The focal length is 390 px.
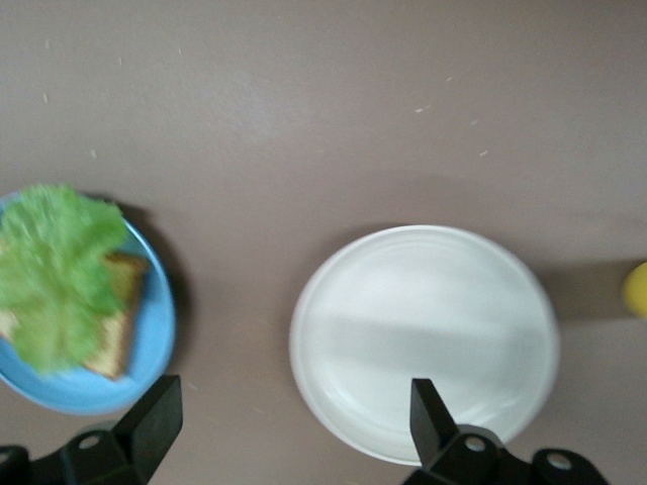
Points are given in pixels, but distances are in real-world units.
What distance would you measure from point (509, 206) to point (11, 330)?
422 mm

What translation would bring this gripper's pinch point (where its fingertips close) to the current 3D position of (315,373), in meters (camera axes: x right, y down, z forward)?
(0.003, 0.045, 0.153)

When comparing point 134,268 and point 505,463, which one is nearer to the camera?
point 505,463

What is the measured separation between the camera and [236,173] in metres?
0.319

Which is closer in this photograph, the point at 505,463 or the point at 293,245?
the point at 505,463

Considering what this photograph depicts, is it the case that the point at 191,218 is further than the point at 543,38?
Yes

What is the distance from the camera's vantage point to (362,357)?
324 mm

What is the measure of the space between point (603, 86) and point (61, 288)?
0.446 metres

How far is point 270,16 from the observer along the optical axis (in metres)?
0.295

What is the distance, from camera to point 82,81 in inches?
12.64

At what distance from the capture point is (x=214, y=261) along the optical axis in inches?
13.15

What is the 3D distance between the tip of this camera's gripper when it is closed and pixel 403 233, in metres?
0.160

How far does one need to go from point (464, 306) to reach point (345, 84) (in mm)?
195

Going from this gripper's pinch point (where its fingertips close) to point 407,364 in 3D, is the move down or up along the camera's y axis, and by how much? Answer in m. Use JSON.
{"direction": "down", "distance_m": 0.039}

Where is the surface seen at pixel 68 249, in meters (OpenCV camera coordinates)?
(-0.207, 0.004, 0.311)

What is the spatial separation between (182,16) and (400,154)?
20.2cm

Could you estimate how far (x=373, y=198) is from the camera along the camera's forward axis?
1.012 feet

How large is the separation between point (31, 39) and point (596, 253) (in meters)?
0.483

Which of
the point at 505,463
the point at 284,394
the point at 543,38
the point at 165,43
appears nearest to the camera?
the point at 505,463

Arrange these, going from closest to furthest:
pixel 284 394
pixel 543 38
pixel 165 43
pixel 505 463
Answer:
pixel 505 463 < pixel 543 38 < pixel 165 43 < pixel 284 394

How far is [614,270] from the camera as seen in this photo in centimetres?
29.6

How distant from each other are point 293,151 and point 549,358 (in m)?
0.253

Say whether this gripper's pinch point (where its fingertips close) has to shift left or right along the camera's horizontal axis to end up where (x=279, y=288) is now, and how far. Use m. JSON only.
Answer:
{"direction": "left", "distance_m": 0.028}

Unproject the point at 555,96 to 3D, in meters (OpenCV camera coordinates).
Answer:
(0.166, -0.107, 0.281)

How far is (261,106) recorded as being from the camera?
12.10 inches

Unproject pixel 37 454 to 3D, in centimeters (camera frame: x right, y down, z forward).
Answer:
(-29.0, 21.2, 39.1)

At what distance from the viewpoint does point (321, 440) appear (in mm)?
351
